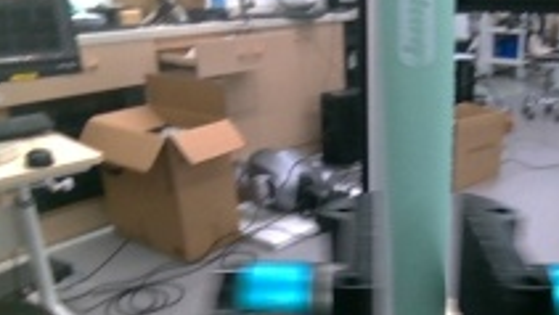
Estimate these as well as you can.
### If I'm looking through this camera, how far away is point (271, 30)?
That's 3.00 m.

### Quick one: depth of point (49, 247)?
That's 2.53 m.

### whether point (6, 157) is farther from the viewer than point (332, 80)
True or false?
false

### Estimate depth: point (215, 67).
It's about 2.78 m away.

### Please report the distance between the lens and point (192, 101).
Somewhere near 2.50 m.

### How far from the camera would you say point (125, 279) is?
2.22 m or so.

